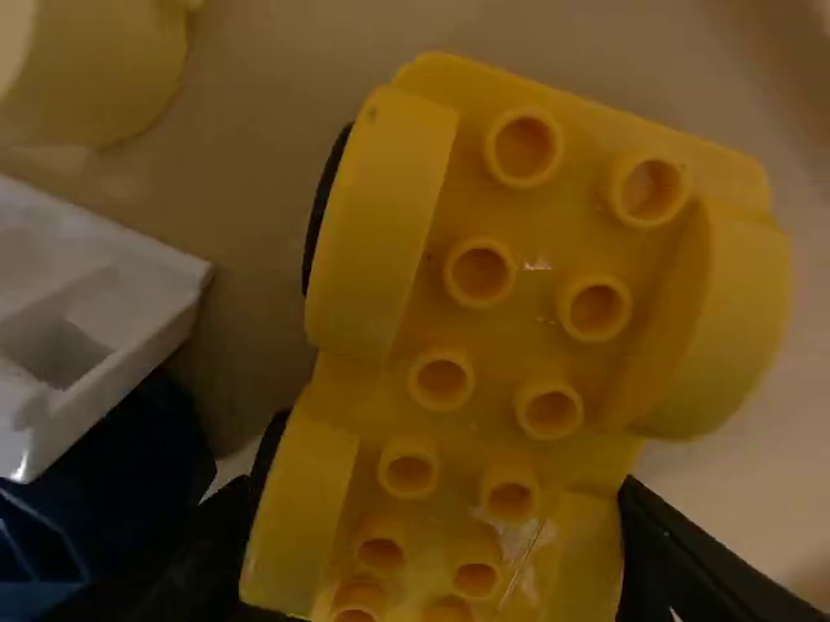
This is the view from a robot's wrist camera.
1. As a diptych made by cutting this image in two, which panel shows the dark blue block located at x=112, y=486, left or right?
left
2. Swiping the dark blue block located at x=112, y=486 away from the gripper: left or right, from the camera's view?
left
